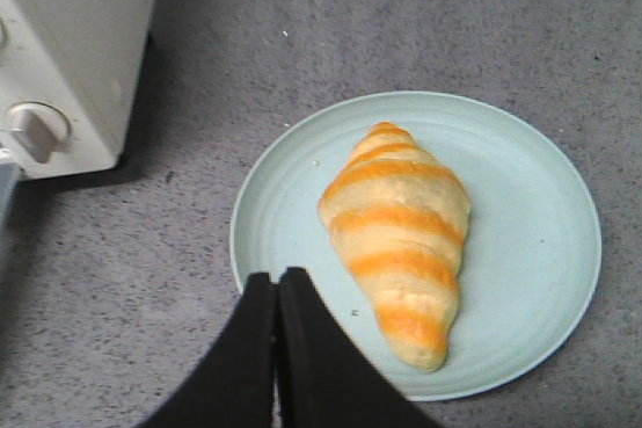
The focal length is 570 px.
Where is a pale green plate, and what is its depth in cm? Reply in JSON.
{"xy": [531, 256], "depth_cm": 31.3}
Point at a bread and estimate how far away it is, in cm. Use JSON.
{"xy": [395, 208], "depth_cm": 29.8}
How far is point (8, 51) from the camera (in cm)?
30.4
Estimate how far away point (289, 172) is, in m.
0.372
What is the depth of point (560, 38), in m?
0.423
